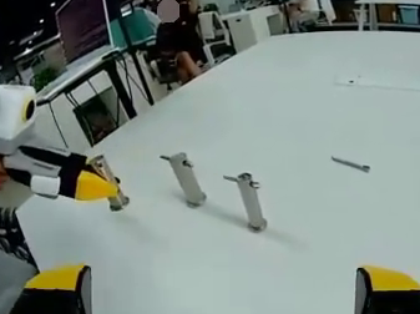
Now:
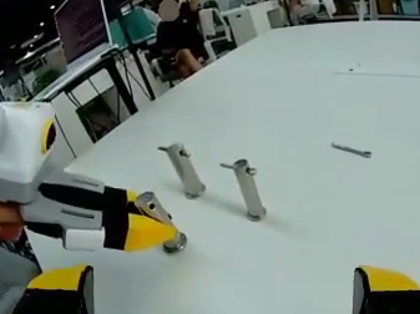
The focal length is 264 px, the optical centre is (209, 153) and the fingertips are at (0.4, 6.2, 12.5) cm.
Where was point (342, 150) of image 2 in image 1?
[341, 163]
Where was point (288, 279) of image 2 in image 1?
[288, 290]
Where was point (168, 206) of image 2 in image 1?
[170, 215]
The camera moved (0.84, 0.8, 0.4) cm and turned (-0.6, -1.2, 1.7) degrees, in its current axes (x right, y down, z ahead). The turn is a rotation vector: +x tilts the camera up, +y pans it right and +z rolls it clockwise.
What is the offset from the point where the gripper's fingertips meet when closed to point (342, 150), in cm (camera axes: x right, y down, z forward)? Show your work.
In image 1: (341, 163)
Lens distortion: too large to triangulate
Depth by eye ≈ 28.2 cm
Right of the camera ≈ 15.5 cm
Down from the camera ≈ -0.4 cm
Offset = (right, down, depth) - fingertips = (15.5, -0.4, 28.2) - (0.4, 6.2, 12.5) = (15.1, -6.6, 15.7) cm
Would the fingertips close on that exact spot? no
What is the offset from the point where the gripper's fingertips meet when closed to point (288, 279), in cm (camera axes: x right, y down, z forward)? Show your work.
In image 1: (288, 290)
Lens distortion: large, but it has little effect on this depth
Without the rotation = (288, 290) rotated by (0.6, 1.2, -1.7) degrees = (298, 285)
Parallax in x = 298 - 288 = 10 px
Pixels from centre = 298 - 209 = 89 px
Depth = (focal length * move right - pixels from centre * move ahead) / parallax = (264 * 0.84 - 89 * 0.4) / 10 = (221.76 - 35.6) / 10 = 186.16 / 10 = 18.6 cm
Right of the camera ≈ 6.3 cm
Down from the camera ≈ 10.0 cm
Offset = (right, down, depth) - fingertips = (6.3, 10.0, 18.6) - (0.4, 6.2, 12.5) = (5.9, 3.8, 6.1) cm
Would the fingertips close on that exact spot? no
